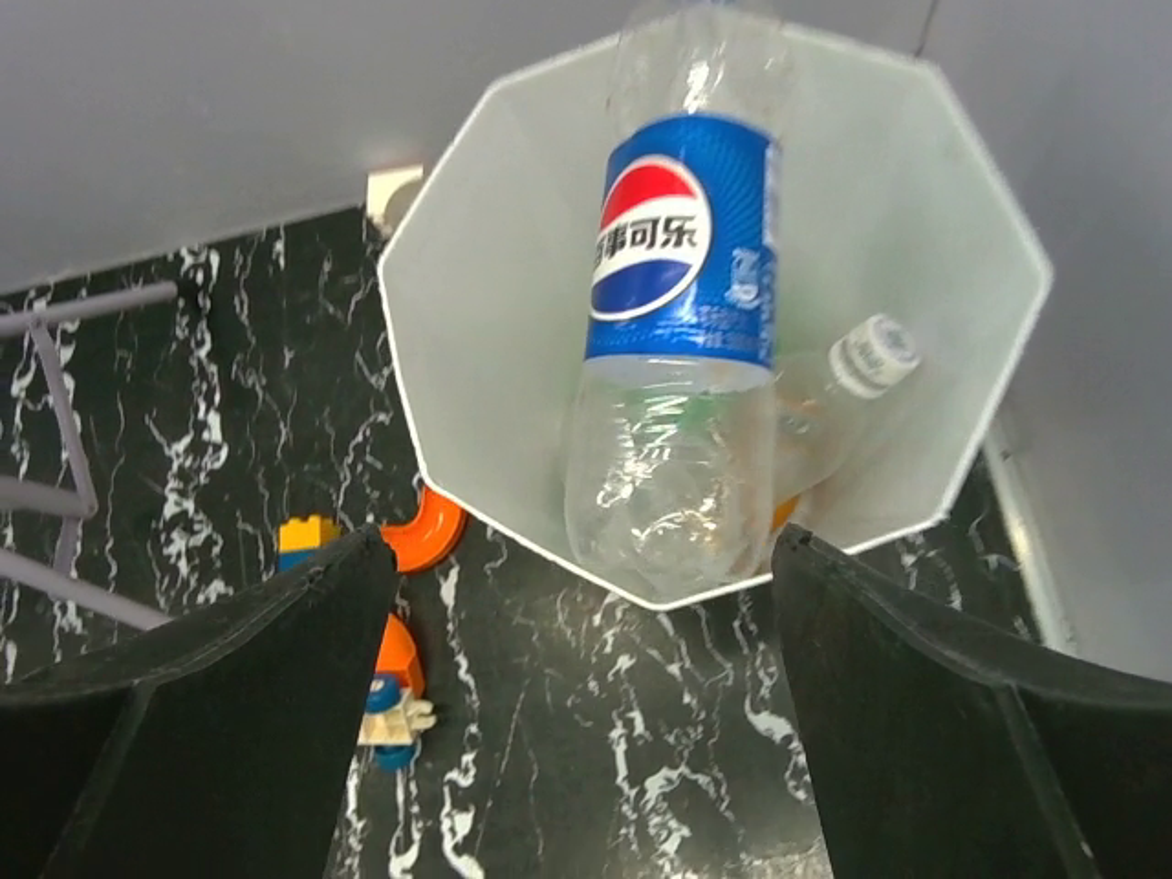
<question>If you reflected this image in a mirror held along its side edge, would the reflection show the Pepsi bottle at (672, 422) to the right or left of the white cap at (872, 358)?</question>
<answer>Right.</answer>
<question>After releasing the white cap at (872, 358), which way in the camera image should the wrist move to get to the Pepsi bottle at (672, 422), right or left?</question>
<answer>Left.</answer>
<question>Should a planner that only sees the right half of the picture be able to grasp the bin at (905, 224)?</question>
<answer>Yes.</answer>
